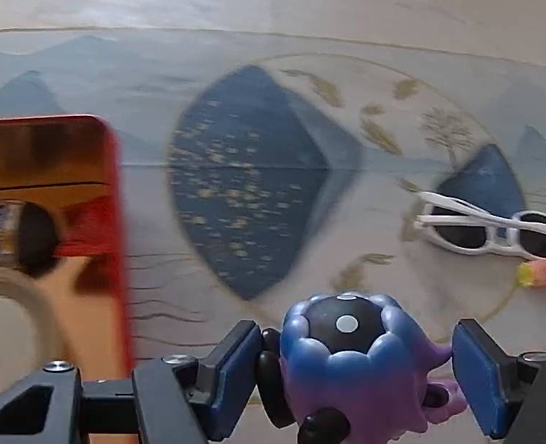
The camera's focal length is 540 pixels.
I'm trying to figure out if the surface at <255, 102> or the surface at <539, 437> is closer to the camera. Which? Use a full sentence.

In this photo, of the surface at <255, 102> and the surface at <539, 437>, the one closer to the camera is the surface at <539, 437>.

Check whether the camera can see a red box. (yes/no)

Yes

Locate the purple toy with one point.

<356, 376>

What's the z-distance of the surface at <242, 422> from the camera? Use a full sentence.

In camera coordinates, the surface at <242, 422> has a depth of 243 mm.

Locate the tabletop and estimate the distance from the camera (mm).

<291, 10>, 451 mm

